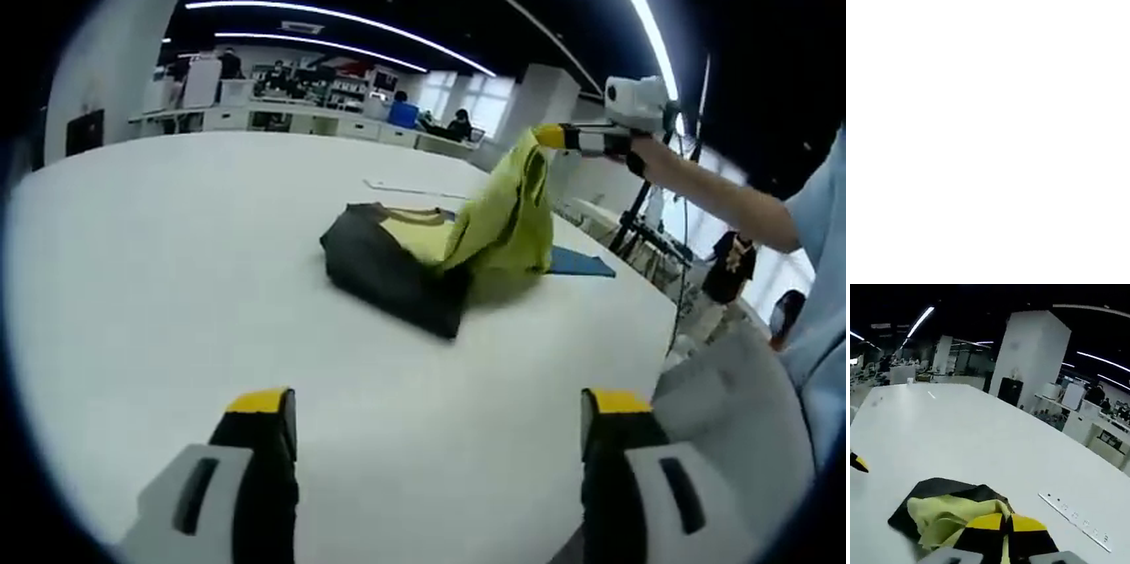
Query: How far back from the lens is the point at (1077,419)?
A: 1.9m B: 1.1m C: 0.7m D: 3.2m
Result: A
Query: How far back from the lens is the point at (1091,503)?
A: 0.3m B: 0.2m
Result: A
Query: How far back from the lens is the point at (1014,340)?
A: 6.2m B: 2.8m C: 4.1m
Result: B
Query: How far back from the lens is the point at (1106,504)?
A: 0.6m B: 0.3m
Result: B
Query: How far back from the lens is the point at (1080,540)?
A: 0.2m B: 0.4m
Result: A
